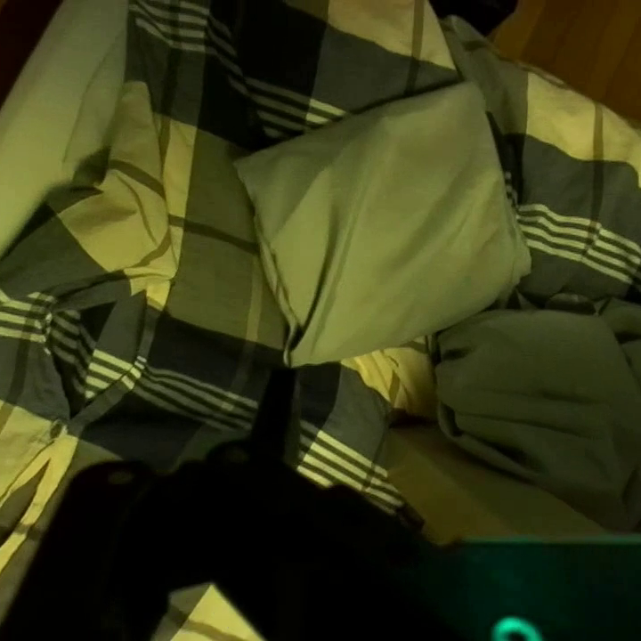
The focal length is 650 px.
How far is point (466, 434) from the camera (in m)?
0.488
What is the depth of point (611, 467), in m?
0.446
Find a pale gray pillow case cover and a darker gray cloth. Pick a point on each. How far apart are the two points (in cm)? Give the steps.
Pale gray pillow case cover: pixel (386, 223), depth: about 49.5 cm
Darker gray cloth: pixel (530, 393), depth: about 49.1 cm
Difference in the image plane: about 16.7 cm
Depth difference = 49.5 - 49.1 = 0.4 cm
Straight-line distance = sqrt(difference in the image plane^2 + depth difference^2) = sqrt(16.7^2 + 0.4^2) = 16.7 cm
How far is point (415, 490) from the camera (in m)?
0.511
